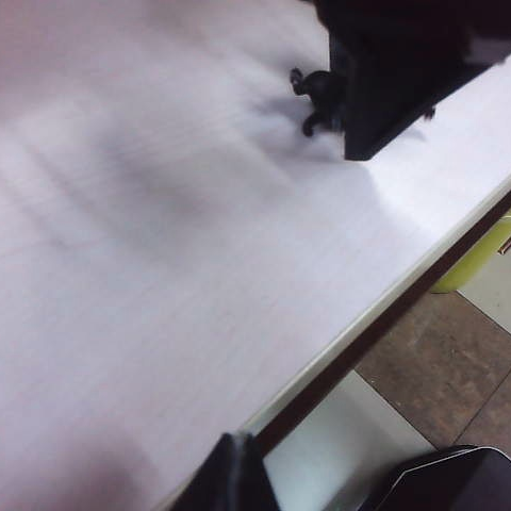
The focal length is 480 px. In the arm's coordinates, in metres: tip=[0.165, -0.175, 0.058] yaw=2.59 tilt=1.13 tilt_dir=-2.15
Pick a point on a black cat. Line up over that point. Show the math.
Black cat: pixel (311, 94)
Spot straight below the gripper: (240, 492)
Offset right in the image ~ 0.018 m
Offset up in the image ~ 0.150 m
Image right, in the arm's axes = (cos(yaw), sin(yaw)) = (cos(2.59), sin(2.59)) = (-0.852, 0.524)
Image up, in the arm's axes = (-sin(yaw), cos(yaw)) = (-0.524, -0.852)
Move = offset right * image right + offset up * image up = 0.018 * (-0.852, 0.524) + 0.150 * (-0.524, -0.852) = (-0.094, -0.118) m
Target = tip + move = (0.165, -0.175) + (-0.094, -0.118) = (0.071, -0.293) m
Length of the move = sqrt((-0.094)**2 + (-0.118)**2) = 0.151 m
Lined up before the move (within 0.02 m)? 0.151 >= 0.02, so no
